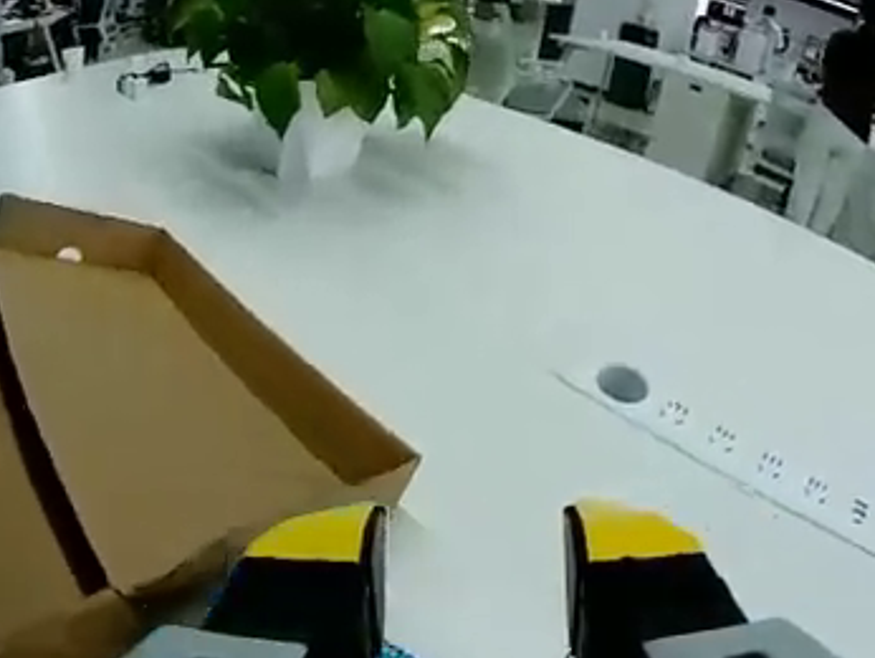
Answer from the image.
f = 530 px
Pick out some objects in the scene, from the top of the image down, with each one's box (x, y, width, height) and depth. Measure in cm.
- white desk: [556, 35, 215, 150], 270.9 cm
- white office chair: [731, 89, 83, 121], 257.5 cm

